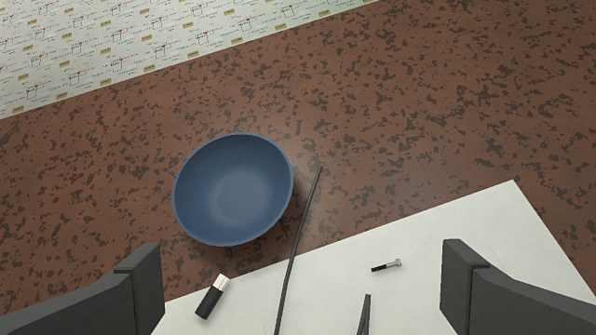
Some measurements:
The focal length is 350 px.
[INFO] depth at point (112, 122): 54.4 centimeters
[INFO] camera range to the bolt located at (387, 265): 38.0 centimeters
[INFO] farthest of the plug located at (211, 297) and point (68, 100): point (68, 100)
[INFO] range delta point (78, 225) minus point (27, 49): -131.6 centimeters
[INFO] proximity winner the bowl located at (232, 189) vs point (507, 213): point (507, 213)
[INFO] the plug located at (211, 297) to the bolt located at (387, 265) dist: 19.4 centimeters
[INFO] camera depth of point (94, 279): 42.9 centimeters
